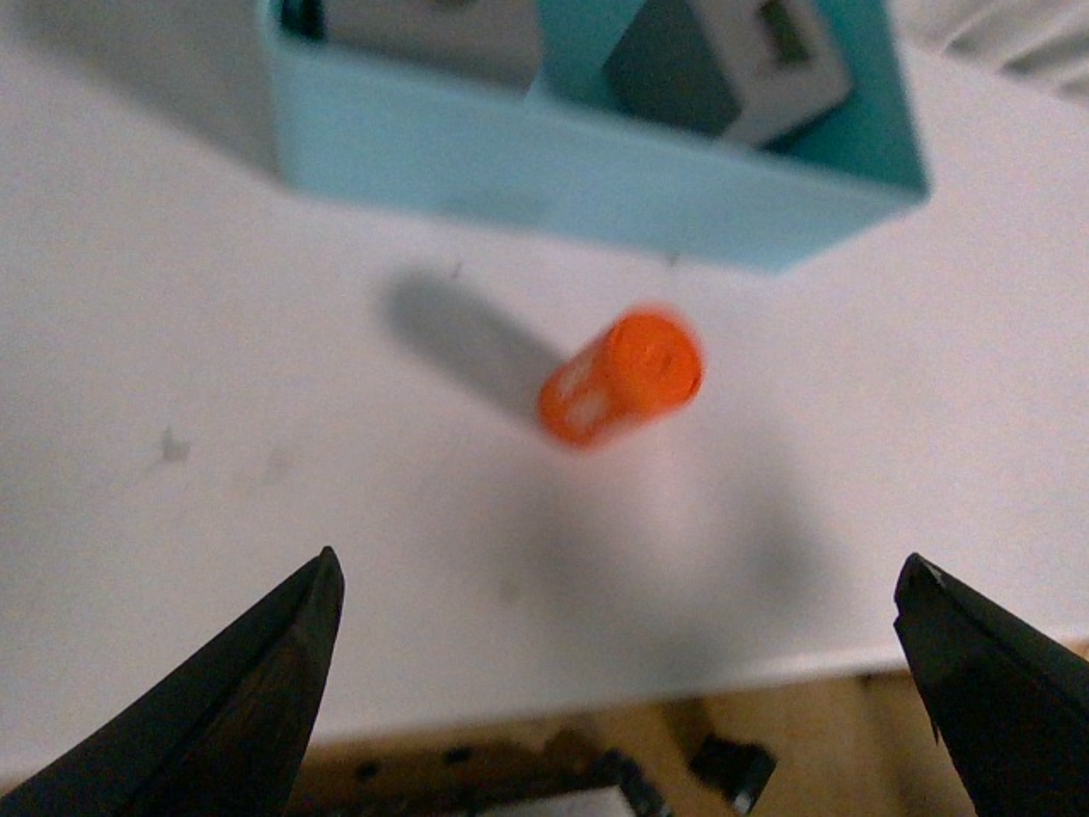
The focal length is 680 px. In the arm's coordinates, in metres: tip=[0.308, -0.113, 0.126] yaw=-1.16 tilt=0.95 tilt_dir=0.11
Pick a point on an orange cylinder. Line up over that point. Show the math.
Orange cylinder: at (640, 370)
Where the gripper would land: (363, 634)
Gap right in the image ≈ 0.086 m
Gap up in the image ≈ 0.101 m
Image right, in the arm's axes = (cos(yaw), sin(yaw)) = (cos(-1.16), sin(-1.16)) = (0.399, -0.917)
Image up, in the arm's axes = (-sin(yaw), cos(yaw)) = (0.917, 0.399)
Move = gap right × image right + gap up × image up = 0.086 × (0.399, -0.917) + 0.101 × (0.917, 0.399) = (0.127, -0.039) m
Goal = tip + move = (0.308, -0.113) + (0.127, -0.039) = (0.435, -0.152) m
Length of the move = √(0.127² + (-0.039)²) = 0.133 m
Lined up before the move (within 0.02 m)? 0.133 ≥ 0.02, so no
